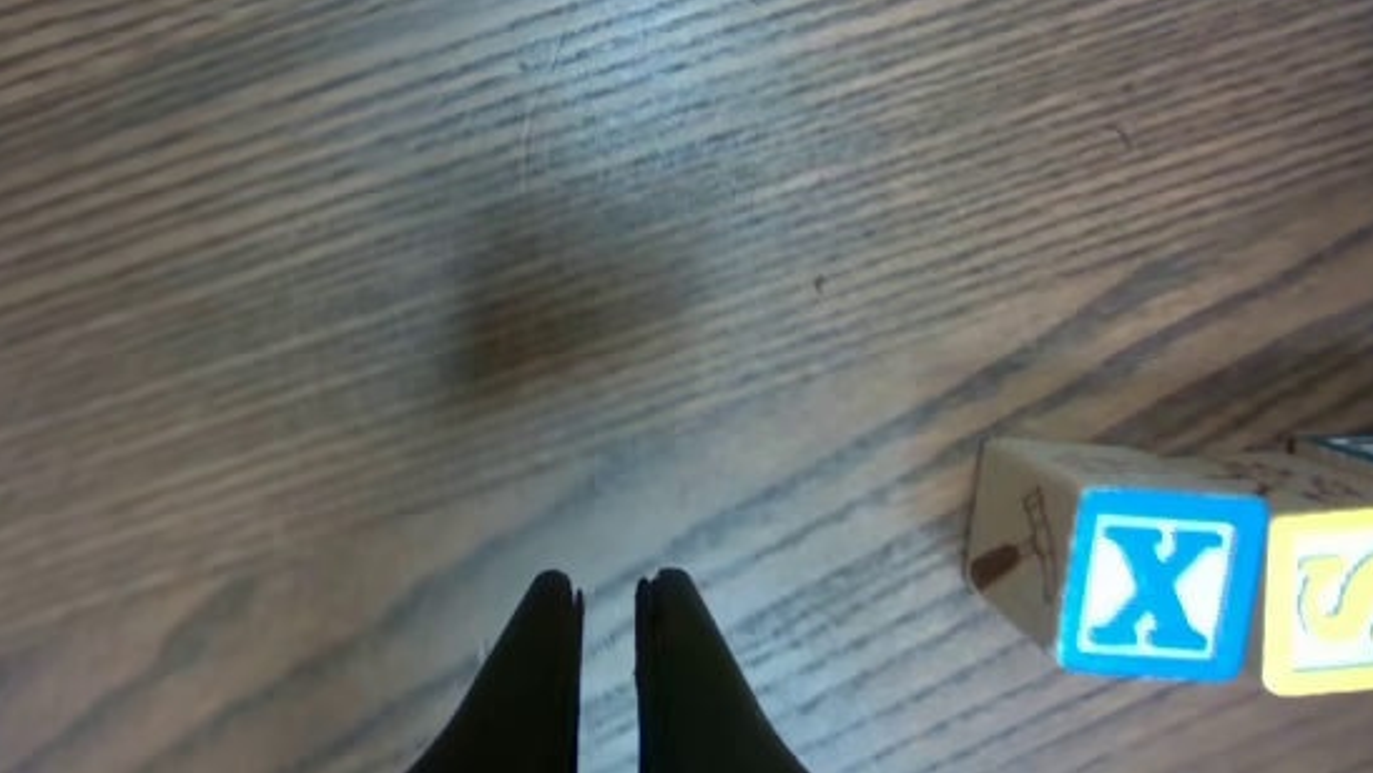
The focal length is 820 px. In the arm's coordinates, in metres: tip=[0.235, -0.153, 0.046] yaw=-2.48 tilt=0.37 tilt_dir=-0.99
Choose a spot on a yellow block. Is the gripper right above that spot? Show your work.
Yellow block: at (1334, 548)
Going straight down, the gripper lands at: (584, 480)
Offset right in the picture ~ 0.116 m
Offset up in the picture ~ -0.002 m
Picture right, in the arm's axes = (cos(yaw), sin(yaw)) = (cos(-2.48), sin(-2.48)) = (-0.789, -0.614)
Picture up, in the arm's axes = (-sin(yaw), cos(yaw)) = (0.614, -0.789)
Move = offset right * picture right + offset up * picture up = 0.116 * (-0.789, -0.614) + (-0.002) * (0.614, -0.789) = (-0.093, -0.070) m
New position = tip + move = (0.235, -0.153) + (-0.093, -0.070) = (0.142, -0.223) m
Length of the move = sqrt((-0.093)**2 + (-0.070)**2) = 0.116 m
Lined up (within 0.02 m)? 0.116 >= 0.02, so no
